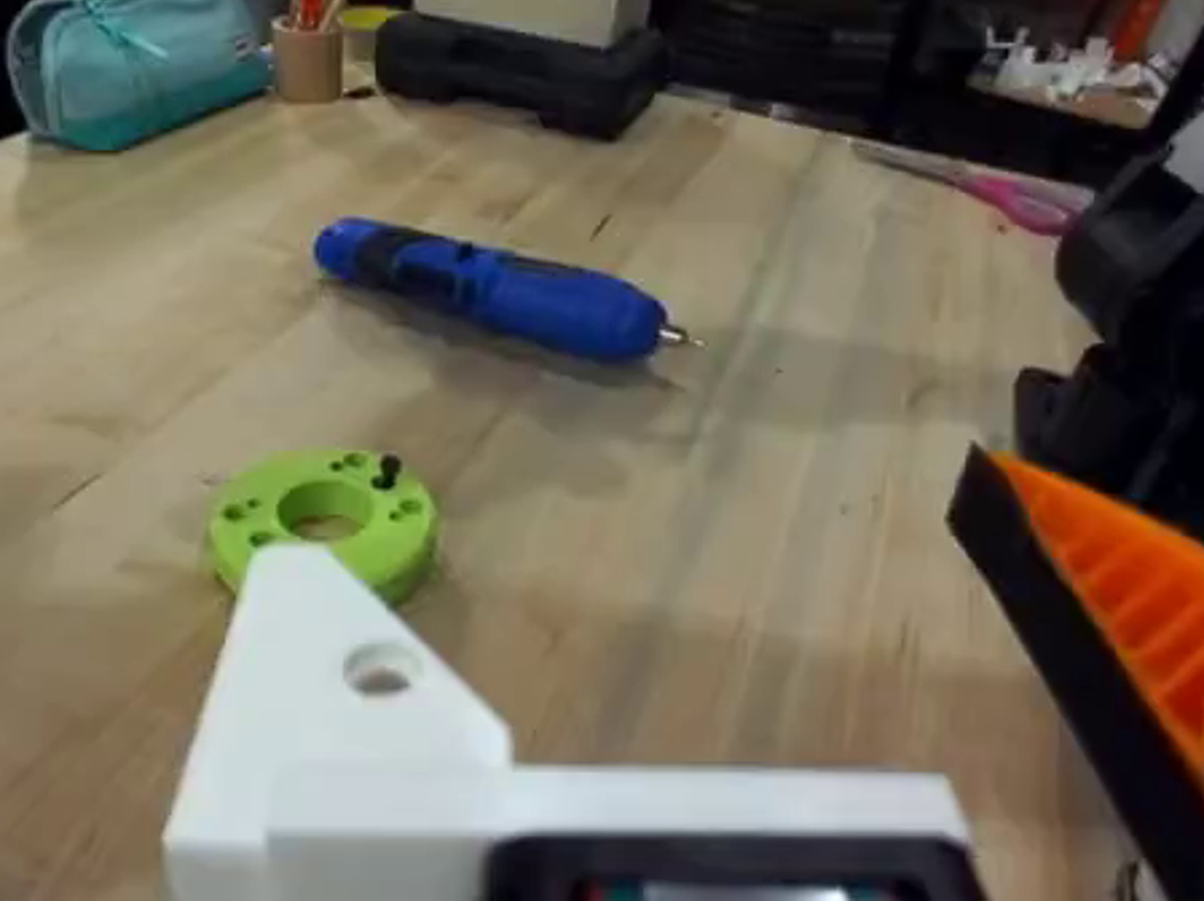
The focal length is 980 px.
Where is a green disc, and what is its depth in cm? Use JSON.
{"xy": [315, 497], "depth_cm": 40.4}
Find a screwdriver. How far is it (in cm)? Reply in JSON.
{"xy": [572, 309], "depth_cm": 50.8}
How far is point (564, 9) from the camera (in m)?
0.808
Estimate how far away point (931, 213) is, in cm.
73.5
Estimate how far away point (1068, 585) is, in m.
0.132
